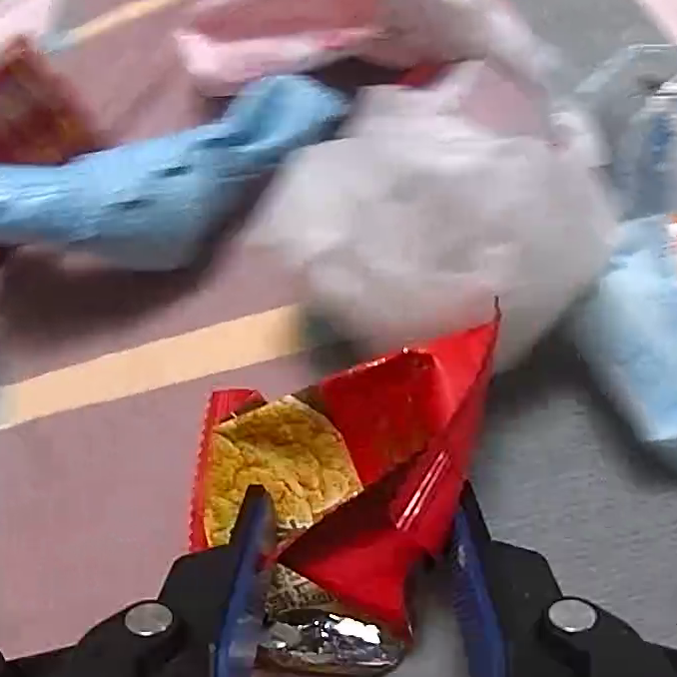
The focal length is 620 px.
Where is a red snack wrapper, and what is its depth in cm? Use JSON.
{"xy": [408, 412], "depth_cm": 10.8}
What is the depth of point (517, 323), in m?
0.117
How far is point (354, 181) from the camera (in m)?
0.122
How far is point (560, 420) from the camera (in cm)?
14.2
